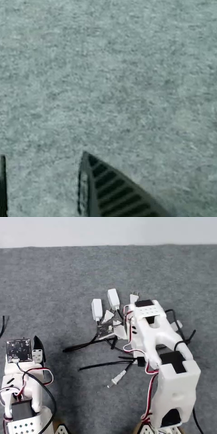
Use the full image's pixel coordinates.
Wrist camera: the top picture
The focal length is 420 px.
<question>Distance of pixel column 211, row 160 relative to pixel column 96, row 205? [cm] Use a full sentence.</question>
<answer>The real-world distance between pixel column 96, row 205 and pixel column 211, row 160 is approximately 13.3 cm.</answer>
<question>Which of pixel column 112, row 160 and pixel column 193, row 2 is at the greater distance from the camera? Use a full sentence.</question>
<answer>As for pixel column 112, row 160 and pixel column 193, row 2, the farther away is pixel column 193, row 2.</answer>
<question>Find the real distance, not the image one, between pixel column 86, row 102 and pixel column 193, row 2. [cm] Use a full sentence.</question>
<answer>The direct distance between pixel column 86, row 102 and pixel column 193, row 2 works out to 12.3 cm.</answer>
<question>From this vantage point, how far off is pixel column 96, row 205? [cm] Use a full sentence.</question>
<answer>From the lens, pixel column 96, row 205 is about 10.8 cm away.</answer>
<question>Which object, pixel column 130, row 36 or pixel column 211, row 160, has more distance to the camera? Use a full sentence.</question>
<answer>Of pixel column 130, row 36 and pixel column 211, row 160, the more distant from the viewpoint is pixel column 130, row 36.</answer>
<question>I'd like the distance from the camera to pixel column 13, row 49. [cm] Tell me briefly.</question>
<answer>Pixel column 13, row 49 is at a depth of 29.0 cm.</answer>
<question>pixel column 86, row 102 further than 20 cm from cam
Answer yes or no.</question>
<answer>Yes.</answer>
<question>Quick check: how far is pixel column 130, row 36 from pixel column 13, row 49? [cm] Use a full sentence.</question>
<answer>The distance separating pixel column 130, row 36 and pixel column 13, row 49 is roughly 8.2 cm.</answer>
